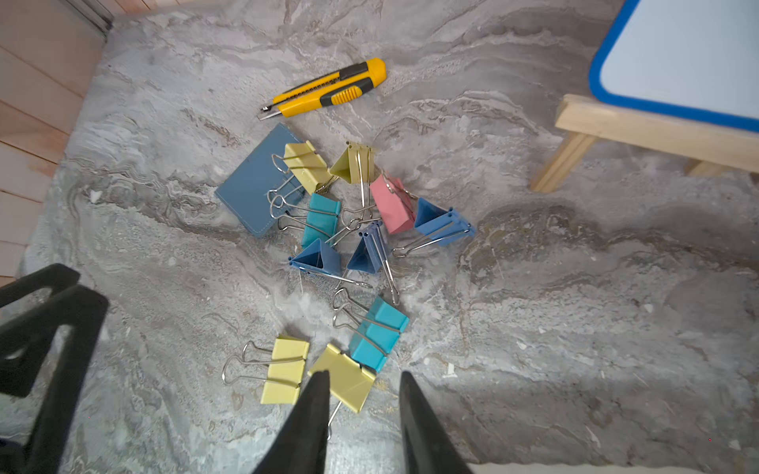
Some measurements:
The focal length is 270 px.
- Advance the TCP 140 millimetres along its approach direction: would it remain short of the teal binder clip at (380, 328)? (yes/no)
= No.
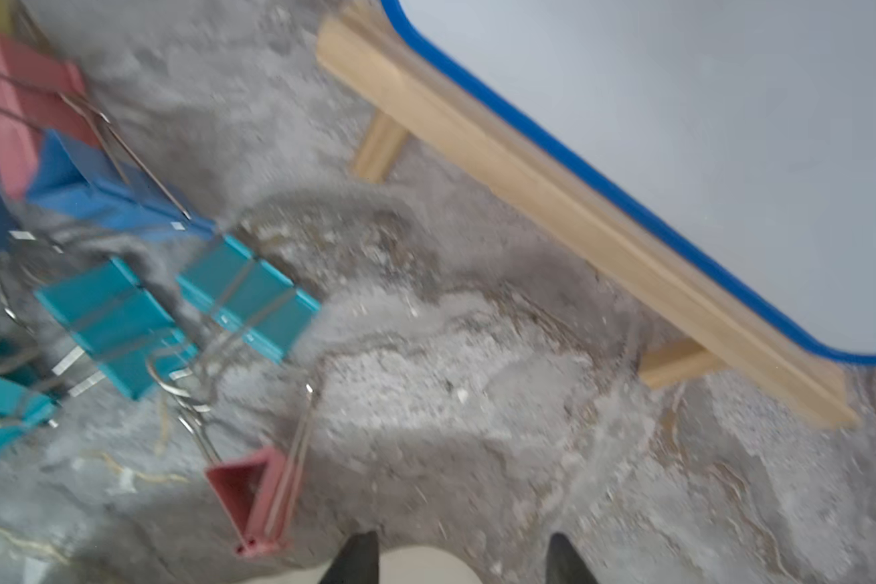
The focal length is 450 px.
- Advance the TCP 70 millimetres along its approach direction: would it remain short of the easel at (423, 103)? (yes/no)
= Yes.
